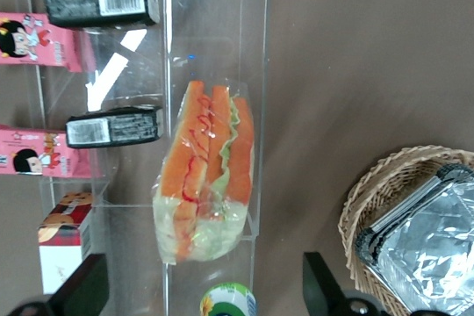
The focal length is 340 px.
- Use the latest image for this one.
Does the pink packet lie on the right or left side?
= left
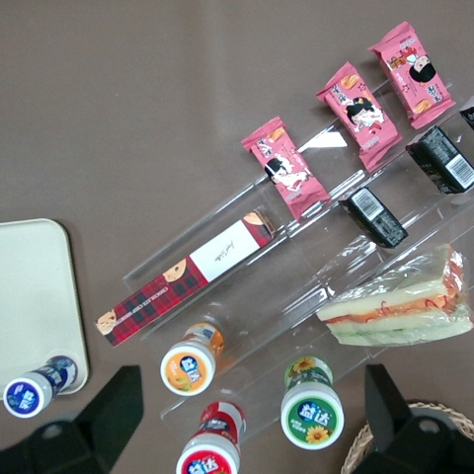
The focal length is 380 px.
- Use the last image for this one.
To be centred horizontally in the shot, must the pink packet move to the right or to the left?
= left
